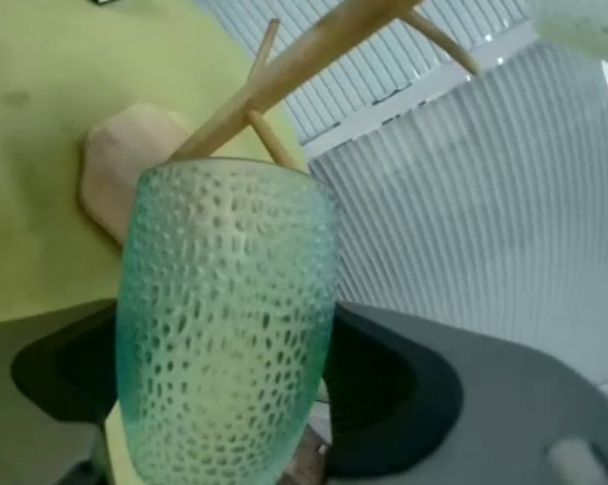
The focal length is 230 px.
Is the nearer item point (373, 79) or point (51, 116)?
point (51, 116)

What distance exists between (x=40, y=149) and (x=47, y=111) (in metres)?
0.033

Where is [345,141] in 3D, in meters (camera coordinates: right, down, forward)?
(0.086, -0.185, 0.422)

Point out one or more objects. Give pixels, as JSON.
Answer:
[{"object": "green cup", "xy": [223, 306]}]

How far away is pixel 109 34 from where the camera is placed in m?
0.119

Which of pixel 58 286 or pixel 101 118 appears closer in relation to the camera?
pixel 58 286

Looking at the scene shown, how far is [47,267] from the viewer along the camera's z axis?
0.292ft

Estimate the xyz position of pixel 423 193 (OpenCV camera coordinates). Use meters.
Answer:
(0.235, -0.085, 0.451)

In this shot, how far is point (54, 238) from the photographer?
0.308ft

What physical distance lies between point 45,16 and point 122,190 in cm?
20.7

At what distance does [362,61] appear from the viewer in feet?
1.167

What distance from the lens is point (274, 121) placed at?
1.125 feet

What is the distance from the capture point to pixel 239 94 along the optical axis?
11.0 cm

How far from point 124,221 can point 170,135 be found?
91 millimetres

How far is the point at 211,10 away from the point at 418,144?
21.05 inches

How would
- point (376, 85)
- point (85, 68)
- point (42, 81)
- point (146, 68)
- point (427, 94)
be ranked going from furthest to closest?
point (376, 85)
point (427, 94)
point (146, 68)
point (85, 68)
point (42, 81)

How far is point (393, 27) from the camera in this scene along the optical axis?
303mm

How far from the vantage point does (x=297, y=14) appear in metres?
0.320
